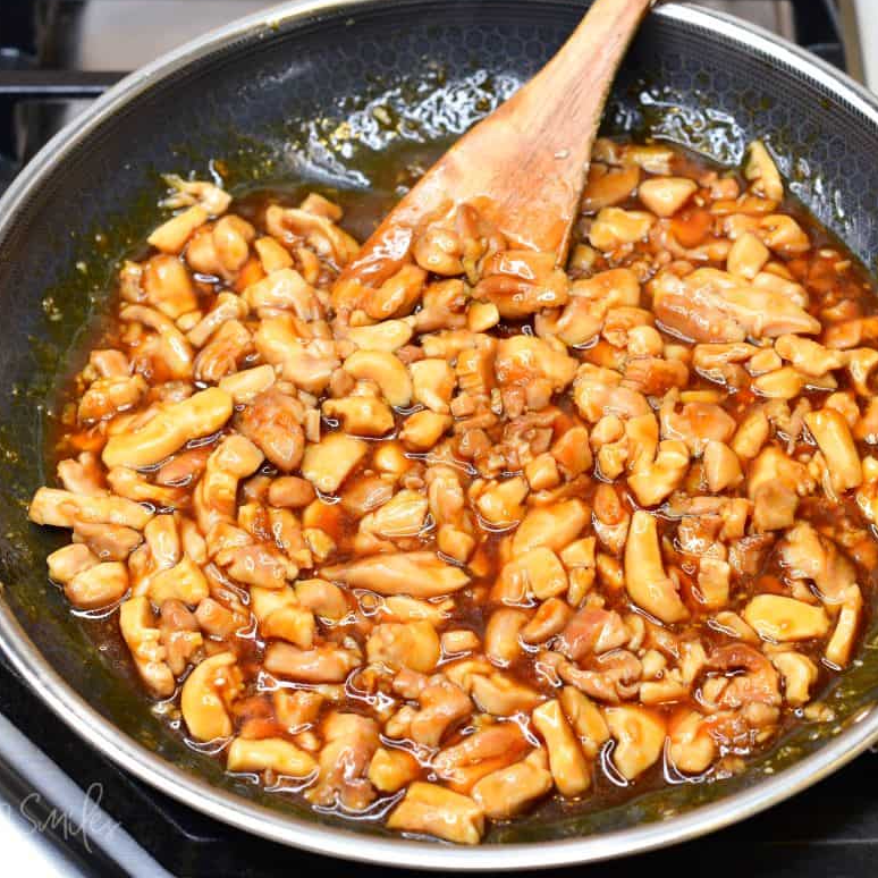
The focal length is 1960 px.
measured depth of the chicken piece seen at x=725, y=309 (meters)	0.526
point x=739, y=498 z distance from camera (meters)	0.495
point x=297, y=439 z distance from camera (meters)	0.499
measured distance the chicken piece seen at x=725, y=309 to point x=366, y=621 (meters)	0.131
